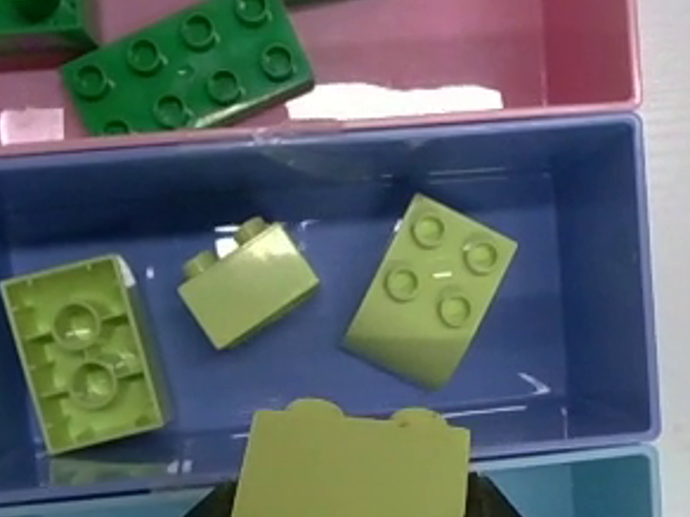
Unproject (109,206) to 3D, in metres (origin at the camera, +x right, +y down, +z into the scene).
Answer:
(-0.063, -0.013, 0.259)

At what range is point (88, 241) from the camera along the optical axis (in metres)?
0.271

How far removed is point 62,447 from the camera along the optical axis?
0.247 metres

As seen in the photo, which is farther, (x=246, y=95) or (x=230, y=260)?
(x=246, y=95)

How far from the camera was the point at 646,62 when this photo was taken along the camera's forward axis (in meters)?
0.284

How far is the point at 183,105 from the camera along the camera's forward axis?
262 millimetres

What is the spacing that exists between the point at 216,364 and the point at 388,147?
3.62 inches

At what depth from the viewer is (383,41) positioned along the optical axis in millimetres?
277

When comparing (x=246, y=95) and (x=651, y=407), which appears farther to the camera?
(x=246, y=95)

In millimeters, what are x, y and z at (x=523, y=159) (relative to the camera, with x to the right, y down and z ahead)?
(46, -25, 245)

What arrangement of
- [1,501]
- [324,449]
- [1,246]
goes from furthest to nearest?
[1,246] > [1,501] > [324,449]

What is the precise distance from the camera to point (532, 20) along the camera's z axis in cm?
27.9

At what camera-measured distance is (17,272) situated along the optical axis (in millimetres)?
269

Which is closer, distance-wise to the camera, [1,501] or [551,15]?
[1,501]

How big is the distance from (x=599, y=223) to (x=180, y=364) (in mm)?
123

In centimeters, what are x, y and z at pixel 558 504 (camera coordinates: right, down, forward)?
(6.4, 7.4, 27.2)

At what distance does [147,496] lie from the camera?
7.93 inches

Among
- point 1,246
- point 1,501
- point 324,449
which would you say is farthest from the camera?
point 1,246

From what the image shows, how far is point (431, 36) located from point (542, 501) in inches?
5.53

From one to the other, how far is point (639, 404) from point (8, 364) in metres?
0.166

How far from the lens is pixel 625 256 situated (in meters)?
0.218

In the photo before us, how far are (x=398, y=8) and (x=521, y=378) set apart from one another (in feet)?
0.371

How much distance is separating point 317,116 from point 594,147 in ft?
0.271
